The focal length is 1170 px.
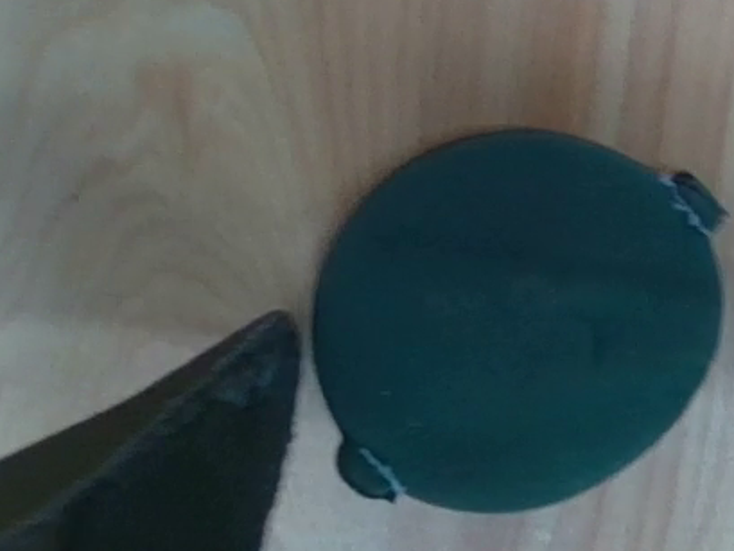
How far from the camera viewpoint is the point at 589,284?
0.458 feet

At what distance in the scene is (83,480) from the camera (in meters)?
0.098

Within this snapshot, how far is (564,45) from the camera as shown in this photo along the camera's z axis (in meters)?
0.138

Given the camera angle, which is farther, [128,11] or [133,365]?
[133,365]

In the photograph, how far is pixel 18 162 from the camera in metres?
0.149

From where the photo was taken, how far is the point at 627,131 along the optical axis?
143 millimetres

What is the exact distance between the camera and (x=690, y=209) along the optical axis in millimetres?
142

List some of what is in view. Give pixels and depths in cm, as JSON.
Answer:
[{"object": "dark green round compact", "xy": [515, 318], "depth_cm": 14.1}]

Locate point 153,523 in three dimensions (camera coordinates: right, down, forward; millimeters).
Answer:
(-18, 21, 107)

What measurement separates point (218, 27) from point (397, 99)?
0.073ft

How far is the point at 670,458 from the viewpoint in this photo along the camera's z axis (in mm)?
164

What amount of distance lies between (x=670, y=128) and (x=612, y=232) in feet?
0.053

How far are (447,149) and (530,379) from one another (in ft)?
0.098

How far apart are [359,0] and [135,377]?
0.059m

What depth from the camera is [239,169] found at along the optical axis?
14.8 cm

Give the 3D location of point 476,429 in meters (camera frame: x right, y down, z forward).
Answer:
(0.014, 0.019, 0.146)
